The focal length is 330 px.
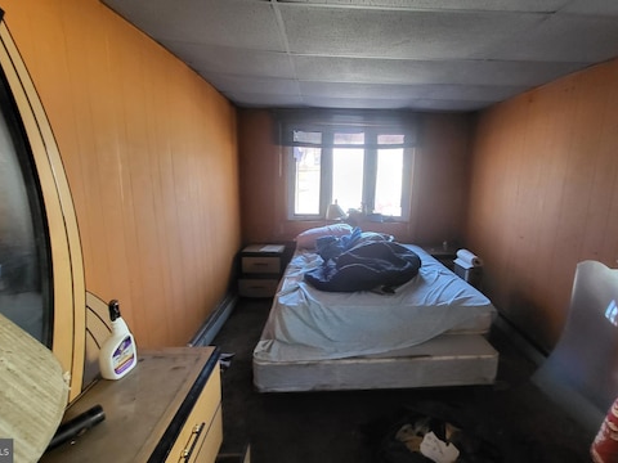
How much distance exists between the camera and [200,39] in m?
1.88

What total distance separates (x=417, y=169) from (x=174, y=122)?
2643 mm

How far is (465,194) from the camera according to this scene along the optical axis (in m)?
3.80

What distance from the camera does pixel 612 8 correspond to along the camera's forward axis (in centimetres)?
121

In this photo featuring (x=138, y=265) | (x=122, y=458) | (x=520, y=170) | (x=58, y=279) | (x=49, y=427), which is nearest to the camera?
(x=49, y=427)

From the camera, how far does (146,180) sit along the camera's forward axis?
1.95 m

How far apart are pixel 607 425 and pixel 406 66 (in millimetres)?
2166

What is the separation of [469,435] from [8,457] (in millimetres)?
1794

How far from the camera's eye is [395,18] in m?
1.45

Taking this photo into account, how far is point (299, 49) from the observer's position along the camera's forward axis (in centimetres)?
194

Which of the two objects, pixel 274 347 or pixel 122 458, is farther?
pixel 274 347

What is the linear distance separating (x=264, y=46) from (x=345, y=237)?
67.8 inches

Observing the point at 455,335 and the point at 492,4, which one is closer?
the point at 492,4

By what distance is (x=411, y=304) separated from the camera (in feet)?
6.75

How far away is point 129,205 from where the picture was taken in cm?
178

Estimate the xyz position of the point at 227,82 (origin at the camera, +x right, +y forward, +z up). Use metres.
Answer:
(-0.63, 2.79, 1.20)

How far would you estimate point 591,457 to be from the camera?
1.47m

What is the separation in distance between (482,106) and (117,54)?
3158mm

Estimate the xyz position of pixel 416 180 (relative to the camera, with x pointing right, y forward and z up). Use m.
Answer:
(1.30, 3.84, 0.61)

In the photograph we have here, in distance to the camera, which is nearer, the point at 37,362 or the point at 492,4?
the point at 37,362

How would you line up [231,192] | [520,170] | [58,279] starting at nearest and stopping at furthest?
1. [58,279]
2. [520,170]
3. [231,192]

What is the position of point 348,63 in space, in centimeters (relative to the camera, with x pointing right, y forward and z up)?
(27, 213, 108)

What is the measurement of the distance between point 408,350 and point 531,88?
230cm
